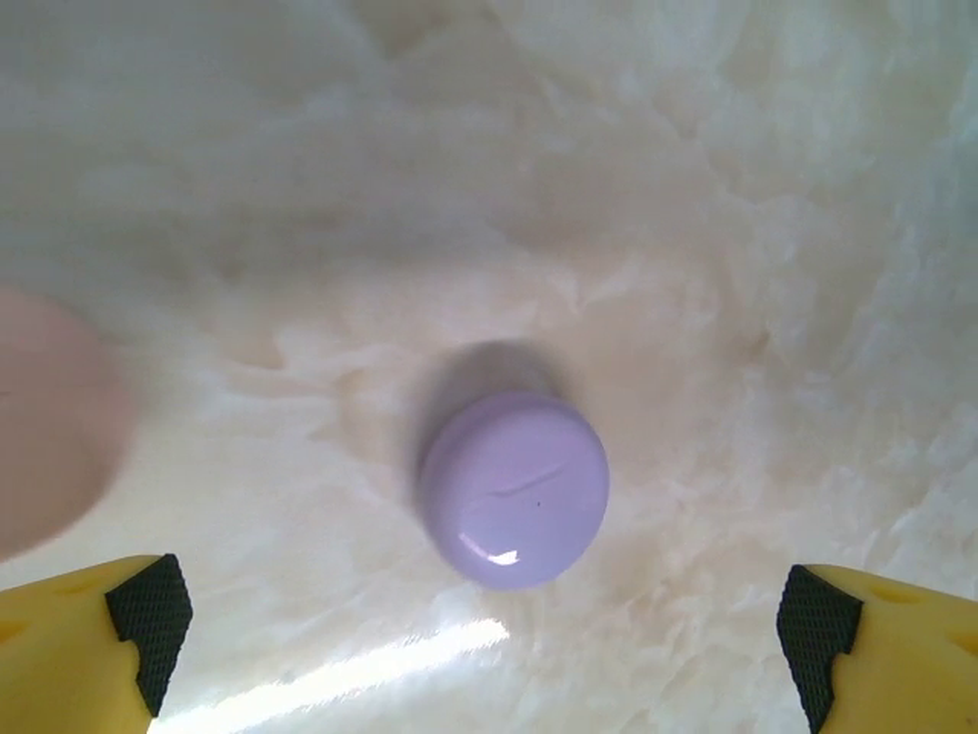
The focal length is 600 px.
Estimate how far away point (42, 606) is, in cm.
7.6
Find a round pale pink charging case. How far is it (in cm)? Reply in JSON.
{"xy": [66, 404], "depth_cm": 11.8}
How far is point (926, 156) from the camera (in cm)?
22.2
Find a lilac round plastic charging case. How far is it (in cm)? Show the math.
Location: (514, 473)
Opposite edges: (514, 393), (514, 587)
Span in the image = 587 - 393 = 194 px
True span ≈ 4.7 cm
Distance from the camera = focal length * true span / span in the image = 600 * 4.7 / 194 = 14.5 cm
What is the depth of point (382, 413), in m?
0.15
